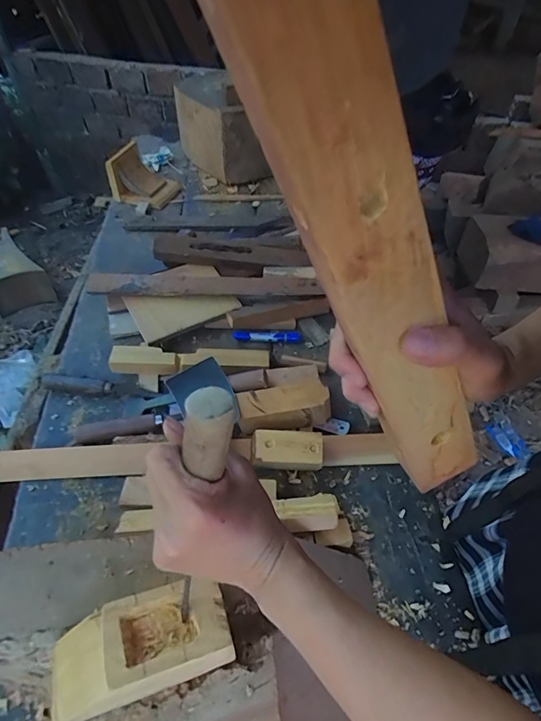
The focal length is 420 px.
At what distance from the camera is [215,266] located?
932 mm

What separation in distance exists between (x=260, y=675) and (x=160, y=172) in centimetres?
131.0

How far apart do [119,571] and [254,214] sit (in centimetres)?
97.8

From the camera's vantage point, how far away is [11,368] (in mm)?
1346

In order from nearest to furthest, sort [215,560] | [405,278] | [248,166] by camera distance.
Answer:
[405,278], [215,560], [248,166]

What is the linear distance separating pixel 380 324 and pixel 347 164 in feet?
0.272

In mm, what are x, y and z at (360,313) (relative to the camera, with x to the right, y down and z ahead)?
(45, -24, 213)

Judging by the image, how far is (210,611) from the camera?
0.365 metres

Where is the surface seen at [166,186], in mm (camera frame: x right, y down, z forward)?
(-301, -504, 1228)

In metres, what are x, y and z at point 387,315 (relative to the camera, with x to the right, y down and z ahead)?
(0.061, -0.023, 0.220)

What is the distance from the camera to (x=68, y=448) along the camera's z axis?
0.671 m

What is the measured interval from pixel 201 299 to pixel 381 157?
27.99 inches

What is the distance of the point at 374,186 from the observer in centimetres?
18.0

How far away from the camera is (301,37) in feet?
0.482

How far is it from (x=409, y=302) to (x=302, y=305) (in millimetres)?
655

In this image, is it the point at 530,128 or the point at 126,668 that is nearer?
the point at 126,668

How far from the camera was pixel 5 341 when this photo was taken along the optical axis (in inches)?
62.90

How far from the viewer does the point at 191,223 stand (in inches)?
43.81

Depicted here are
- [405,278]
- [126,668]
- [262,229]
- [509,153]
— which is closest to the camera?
[405,278]

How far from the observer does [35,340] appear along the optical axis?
1590mm

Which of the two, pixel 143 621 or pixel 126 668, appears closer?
pixel 126 668

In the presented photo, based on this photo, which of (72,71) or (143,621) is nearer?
(143,621)
